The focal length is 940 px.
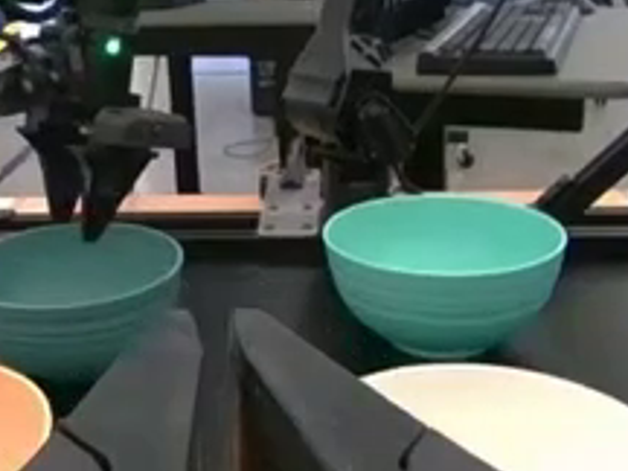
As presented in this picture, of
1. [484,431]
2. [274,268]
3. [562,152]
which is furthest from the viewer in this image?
[562,152]

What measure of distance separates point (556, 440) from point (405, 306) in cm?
16.9

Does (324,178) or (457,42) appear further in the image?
(457,42)

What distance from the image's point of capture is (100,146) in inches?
23.94

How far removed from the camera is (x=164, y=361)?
0.089 m

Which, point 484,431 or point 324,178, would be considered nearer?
point 484,431

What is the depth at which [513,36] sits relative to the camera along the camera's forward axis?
1.278m

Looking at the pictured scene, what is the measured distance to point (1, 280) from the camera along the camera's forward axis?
2.069ft

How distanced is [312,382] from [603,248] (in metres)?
0.752

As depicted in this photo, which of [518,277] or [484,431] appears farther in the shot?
[518,277]

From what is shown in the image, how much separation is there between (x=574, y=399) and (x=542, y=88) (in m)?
0.751

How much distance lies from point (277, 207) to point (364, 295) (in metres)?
0.279

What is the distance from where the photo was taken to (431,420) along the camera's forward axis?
456mm

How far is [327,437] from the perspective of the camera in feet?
0.248

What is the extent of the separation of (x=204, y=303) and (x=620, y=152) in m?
0.356

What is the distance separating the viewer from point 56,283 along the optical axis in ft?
2.154

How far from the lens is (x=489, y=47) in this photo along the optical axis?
1198 mm

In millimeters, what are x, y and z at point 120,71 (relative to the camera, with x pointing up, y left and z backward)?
(111, 131, -624)

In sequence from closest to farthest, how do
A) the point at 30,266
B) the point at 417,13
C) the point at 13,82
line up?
the point at 13,82
the point at 30,266
the point at 417,13

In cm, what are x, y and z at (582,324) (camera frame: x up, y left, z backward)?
(-5.9, -17.6, -68.3)

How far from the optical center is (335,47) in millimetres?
750

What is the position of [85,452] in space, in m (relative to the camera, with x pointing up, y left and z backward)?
(-0.016, 0.017, -0.069)

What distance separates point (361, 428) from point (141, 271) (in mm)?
583
